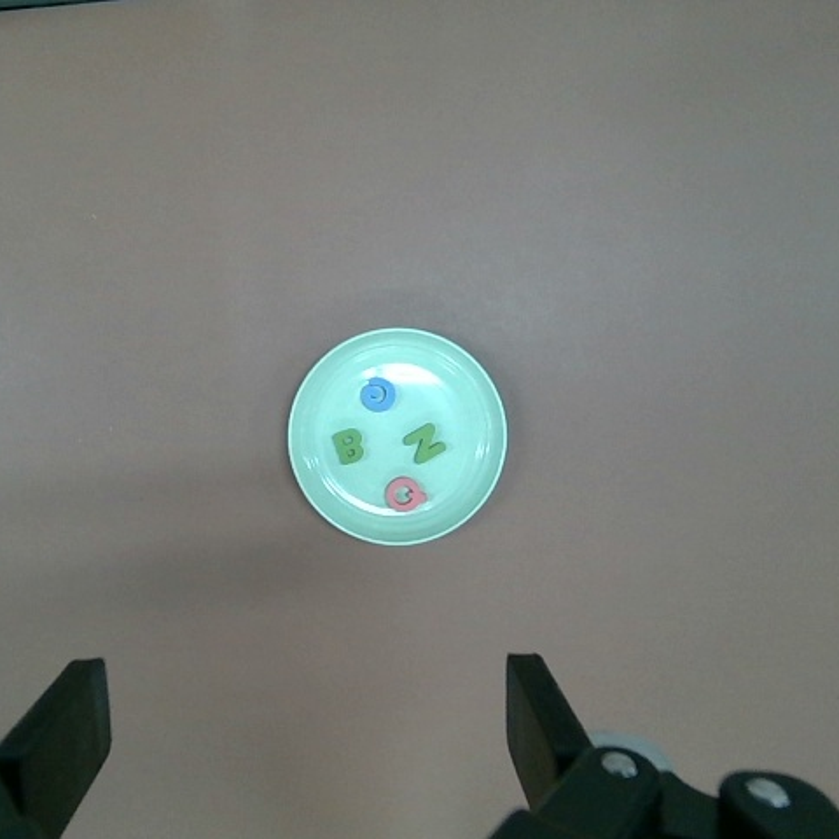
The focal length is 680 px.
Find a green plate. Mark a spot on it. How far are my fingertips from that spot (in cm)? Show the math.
Where the fingertips would meet: pixel (307, 668), depth ≈ 16.4 cm
Green plate: pixel (395, 418), depth ≈ 63.3 cm
Forward = object depth − fingertip depth = 63.3 − 16.4 = 46.9 cm
Right of the fingertips ≈ 5.2 cm
Down from the fingertips ≈ -6.3 cm
Straight-line distance = √(forward² + right² + down²) = √(46.9² + 5.2² + (-6.3)²) = 47.6 cm
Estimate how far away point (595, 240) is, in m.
0.619
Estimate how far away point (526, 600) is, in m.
0.644
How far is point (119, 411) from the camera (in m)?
0.646
